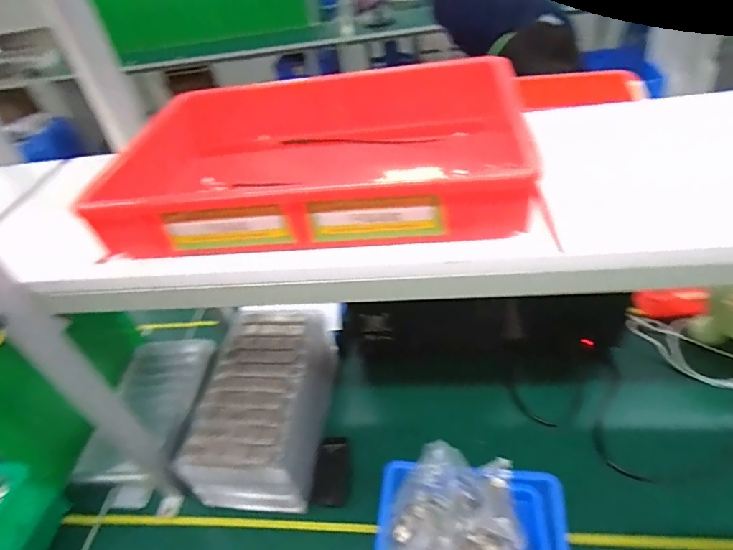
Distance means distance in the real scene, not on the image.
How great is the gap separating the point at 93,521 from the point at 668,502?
0.92 m

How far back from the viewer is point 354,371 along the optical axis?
90.5 centimetres

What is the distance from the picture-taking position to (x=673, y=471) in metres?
0.69

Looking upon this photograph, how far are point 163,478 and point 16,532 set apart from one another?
0.21 meters

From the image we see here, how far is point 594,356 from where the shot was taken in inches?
33.00

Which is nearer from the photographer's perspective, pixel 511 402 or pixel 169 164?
pixel 169 164

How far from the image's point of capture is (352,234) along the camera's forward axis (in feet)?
1.47

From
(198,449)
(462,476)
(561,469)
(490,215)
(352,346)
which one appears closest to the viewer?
(490,215)

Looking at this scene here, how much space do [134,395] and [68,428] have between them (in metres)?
0.17

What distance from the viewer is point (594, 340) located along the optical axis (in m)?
0.84

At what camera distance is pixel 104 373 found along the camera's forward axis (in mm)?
1093

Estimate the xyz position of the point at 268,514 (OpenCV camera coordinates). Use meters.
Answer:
(-0.155, 0.378, 0.739)

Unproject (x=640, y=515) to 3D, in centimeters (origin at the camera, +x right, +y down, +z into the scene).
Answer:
(40.5, 35.5, 69.4)

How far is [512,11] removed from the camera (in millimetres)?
1250

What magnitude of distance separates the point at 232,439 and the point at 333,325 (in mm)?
315

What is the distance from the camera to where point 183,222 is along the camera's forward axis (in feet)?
1.46

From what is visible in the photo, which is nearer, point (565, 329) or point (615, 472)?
point (615, 472)

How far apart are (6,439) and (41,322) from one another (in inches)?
14.19

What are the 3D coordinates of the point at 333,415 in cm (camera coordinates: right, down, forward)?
(-6.2, 26.1, 87.3)

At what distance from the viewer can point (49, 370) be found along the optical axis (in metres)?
0.62

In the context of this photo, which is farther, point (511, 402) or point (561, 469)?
point (511, 402)

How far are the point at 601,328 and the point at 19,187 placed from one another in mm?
963

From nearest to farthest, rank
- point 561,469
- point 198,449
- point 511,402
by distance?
point 198,449 < point 561,469 < point 511,402
